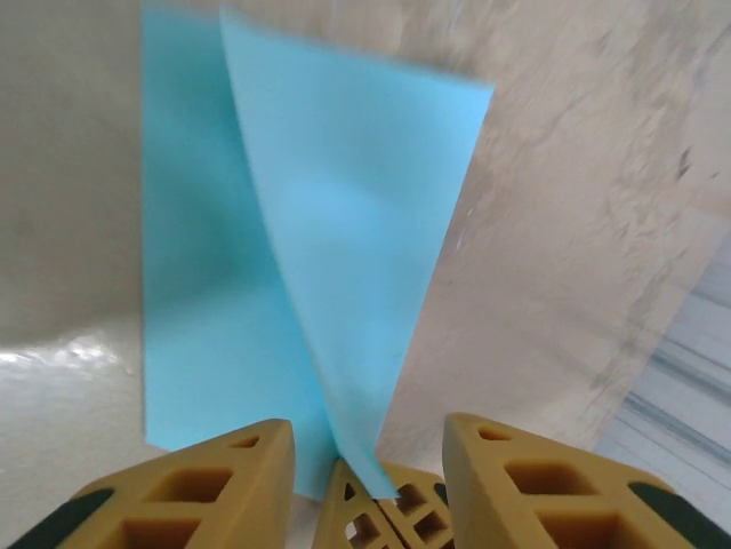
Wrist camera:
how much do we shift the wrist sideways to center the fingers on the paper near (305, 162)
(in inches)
Best guess: 0.6 inches left.
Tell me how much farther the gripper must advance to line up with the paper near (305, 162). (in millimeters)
The paper near (305, 162): 42 millimeters.
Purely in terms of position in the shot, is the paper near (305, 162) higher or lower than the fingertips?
The paper near (305, 162) is higher in the shot.
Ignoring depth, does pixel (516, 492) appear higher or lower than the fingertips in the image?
In the image, pixel (516, 492) appears lower than the fingertips.
